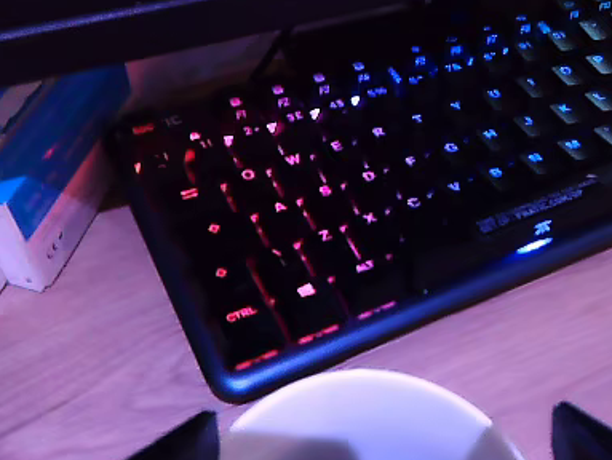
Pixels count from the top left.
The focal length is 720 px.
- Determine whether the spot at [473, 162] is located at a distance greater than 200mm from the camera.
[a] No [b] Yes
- [b]
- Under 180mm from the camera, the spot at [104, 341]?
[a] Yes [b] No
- [b]
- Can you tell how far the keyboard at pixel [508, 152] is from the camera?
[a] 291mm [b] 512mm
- [a]
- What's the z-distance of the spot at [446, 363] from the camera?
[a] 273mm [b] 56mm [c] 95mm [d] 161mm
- [a]
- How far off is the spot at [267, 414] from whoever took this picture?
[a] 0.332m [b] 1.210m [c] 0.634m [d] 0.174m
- [d]
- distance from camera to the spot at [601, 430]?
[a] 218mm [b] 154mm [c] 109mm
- [c]
